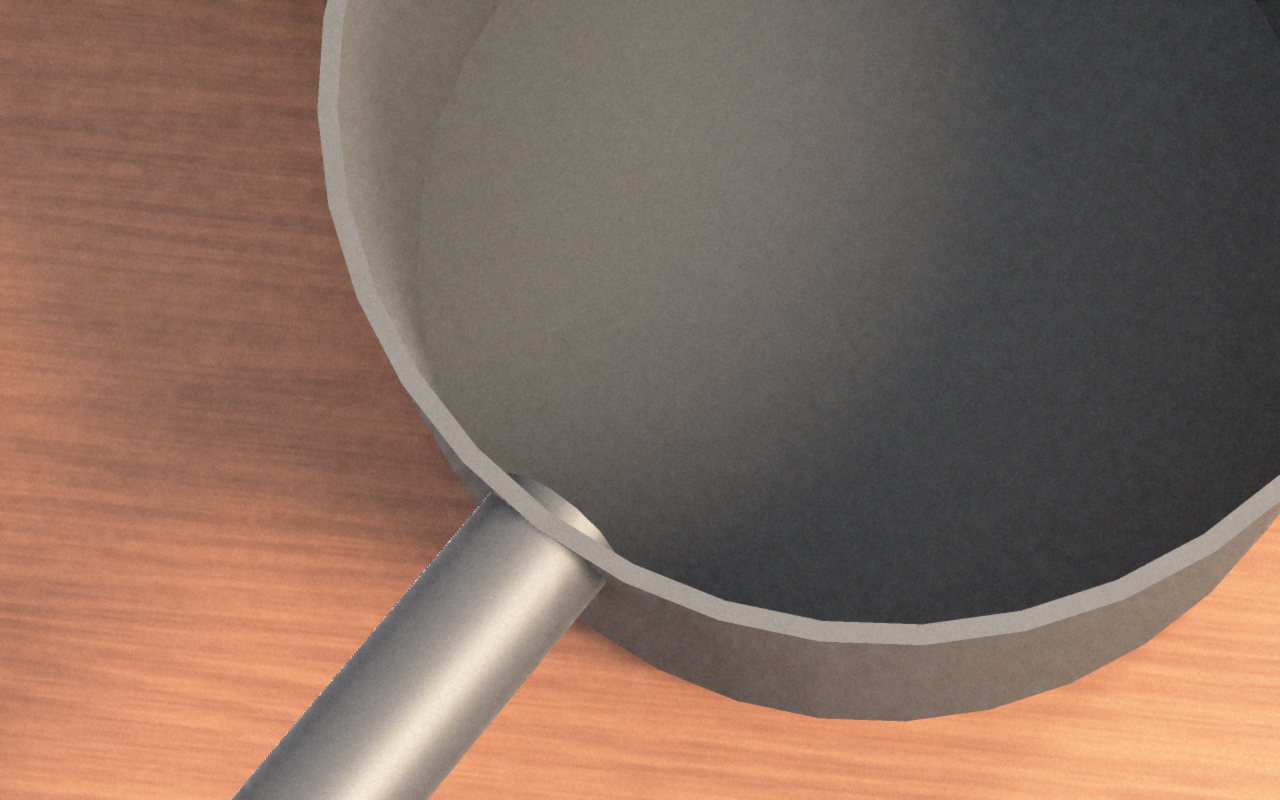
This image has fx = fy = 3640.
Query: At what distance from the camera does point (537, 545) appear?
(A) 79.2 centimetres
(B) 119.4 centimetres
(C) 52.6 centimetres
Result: (C) 52.6 centimetres
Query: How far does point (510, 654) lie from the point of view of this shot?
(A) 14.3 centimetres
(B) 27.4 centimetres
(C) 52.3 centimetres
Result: (C) 52.3 centimetres
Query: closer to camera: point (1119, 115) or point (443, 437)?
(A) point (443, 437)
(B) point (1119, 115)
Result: (A) point (443, 437)
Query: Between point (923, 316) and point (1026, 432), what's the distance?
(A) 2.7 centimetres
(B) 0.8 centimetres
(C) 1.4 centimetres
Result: (A) 2.7 centimetres
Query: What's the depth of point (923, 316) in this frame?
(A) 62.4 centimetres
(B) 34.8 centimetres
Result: (A) 62.4 centimetres
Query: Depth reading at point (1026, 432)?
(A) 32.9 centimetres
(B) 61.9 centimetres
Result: (B) 61.9 centimetres
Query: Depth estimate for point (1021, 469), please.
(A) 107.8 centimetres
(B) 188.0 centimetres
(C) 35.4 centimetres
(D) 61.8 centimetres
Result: (D) 61.8 centimetres
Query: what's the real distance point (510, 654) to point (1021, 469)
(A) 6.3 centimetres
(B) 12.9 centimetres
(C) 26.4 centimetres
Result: (B) 12.9 centimetres
